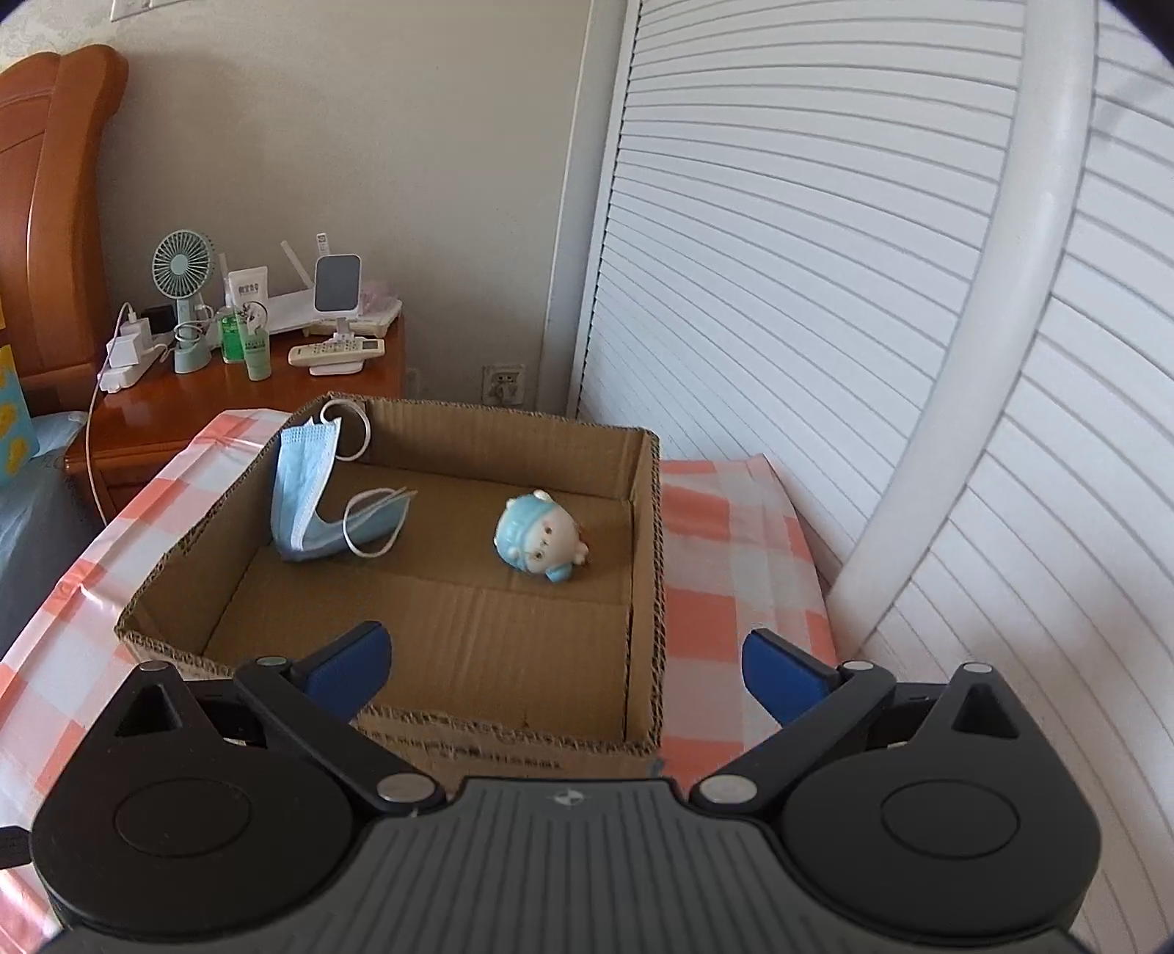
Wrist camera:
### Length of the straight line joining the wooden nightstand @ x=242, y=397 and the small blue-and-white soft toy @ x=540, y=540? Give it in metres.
0.522 meters.

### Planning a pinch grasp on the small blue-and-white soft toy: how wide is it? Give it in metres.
0.059 meters.

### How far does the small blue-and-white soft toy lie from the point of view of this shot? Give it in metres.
0.321 meters.

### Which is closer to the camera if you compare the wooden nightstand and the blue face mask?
The blue face mask.

